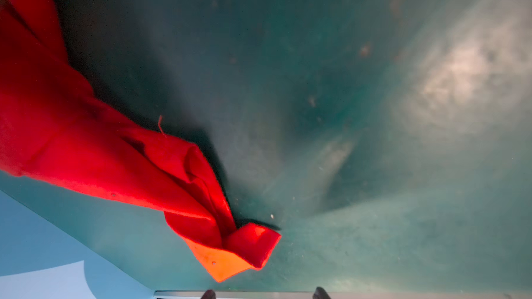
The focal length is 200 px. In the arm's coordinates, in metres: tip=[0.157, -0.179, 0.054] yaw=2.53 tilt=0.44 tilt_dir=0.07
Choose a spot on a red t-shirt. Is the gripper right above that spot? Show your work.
Red t-shirt: at (228, 250)
Spot straight below the gripper: (287, 210)
Offset right in the picture ≈ -0.027 m
Offset up in the picture ≈ -0.009 m
Picture right, in the arm's axes = (cos(yaw), sin(yaw)) = (cos(2.53), sin(2.53)) = (-0.819, 0.574)
Picture up, in the arm's axes = (-sin(yaw), cos(yaw)) = (-0.574, -0.819)
Move = offset right · picture right + offset up · picture up = -0.027 · (-0.819, 0.574) + (-0.009) · (-0.574, -0.819) = (0.027, -0.008) m
Target = tip + move = (0.157, -0.179) + (0.027, -0.008) = (0.184, -0.187) m
Distance to move = √(0.027² + (-0.008)²) = 0.028 m
Lined up (within 0.02 m)? 0.028 ≥ 0.02, so no
